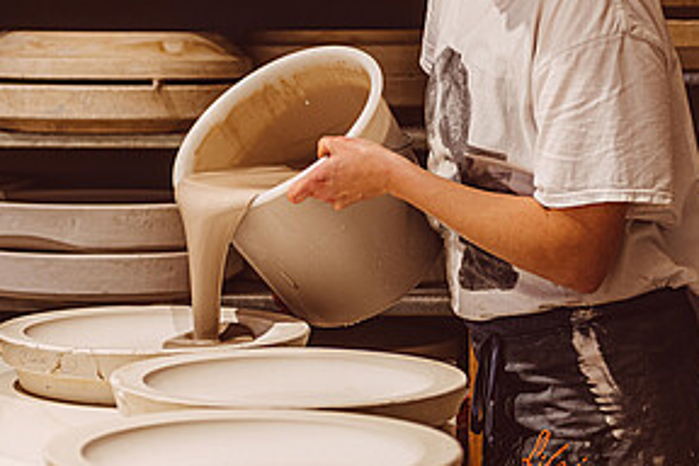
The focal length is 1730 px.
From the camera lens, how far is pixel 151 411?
1713 millimetres

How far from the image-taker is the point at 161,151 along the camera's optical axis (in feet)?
11.8

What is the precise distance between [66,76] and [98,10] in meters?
0.61

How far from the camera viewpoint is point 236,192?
203cm

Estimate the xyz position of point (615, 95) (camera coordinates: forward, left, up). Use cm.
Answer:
(177, -27, 14)

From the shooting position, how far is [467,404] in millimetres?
2801

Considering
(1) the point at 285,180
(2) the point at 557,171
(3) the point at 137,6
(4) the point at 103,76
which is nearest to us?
(2) the point at 557,171

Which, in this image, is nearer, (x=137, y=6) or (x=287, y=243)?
(x=287, y=243)

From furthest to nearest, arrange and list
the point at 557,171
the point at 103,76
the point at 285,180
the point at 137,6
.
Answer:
1. the point at 137,6
2. the point at 103,76
3. the point at 285,180
4. the point at 557,171

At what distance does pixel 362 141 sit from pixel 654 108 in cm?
32

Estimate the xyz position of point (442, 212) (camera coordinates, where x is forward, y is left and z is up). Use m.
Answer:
(1.84, -0.10, 0.02)

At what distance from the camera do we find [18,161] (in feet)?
12.0

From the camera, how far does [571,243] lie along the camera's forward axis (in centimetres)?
180

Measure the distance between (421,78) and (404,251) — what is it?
1.06 metres

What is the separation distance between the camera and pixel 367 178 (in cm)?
185

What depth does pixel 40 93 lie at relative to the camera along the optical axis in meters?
3.04

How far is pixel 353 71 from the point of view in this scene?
2.14m

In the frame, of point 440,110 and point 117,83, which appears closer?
point 440,110

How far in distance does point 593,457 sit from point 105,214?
1.28 m

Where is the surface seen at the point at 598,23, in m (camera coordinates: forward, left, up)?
(1.79, -0.26, 0.22)

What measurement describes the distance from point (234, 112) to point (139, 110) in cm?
90

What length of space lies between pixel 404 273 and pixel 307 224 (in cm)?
16

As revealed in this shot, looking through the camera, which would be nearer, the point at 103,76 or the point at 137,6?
the point at 103,76
